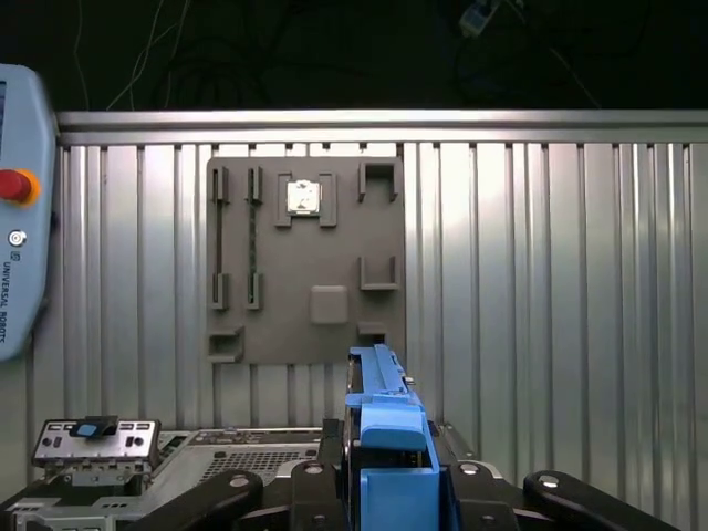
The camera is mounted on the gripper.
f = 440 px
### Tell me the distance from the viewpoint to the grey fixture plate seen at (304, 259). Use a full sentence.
Seen from the camera, the grey fixture plate seen at (304, 259) lies at a depth of 462 mm.

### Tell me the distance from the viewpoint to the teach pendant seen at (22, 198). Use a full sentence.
Seen from the camera, the teach pendant seen at (22, 198) lies at a depth of 420 mm.

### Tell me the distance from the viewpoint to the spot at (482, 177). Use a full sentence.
Seen from the camera, the spot at (482, 177) lies at a depth of 475 mm.

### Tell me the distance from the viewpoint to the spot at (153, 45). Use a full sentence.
Seen from the camera, the spot at (153, 45) lies at a depth of 1302 mm.

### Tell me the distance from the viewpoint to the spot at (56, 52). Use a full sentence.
Seen from the camera, the spot at (56, 52) lies at a depth of 1299 mm.

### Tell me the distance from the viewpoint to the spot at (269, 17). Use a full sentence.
Seen from the camera, the spot at (269, 17) lies at a depth of 1300 mm.

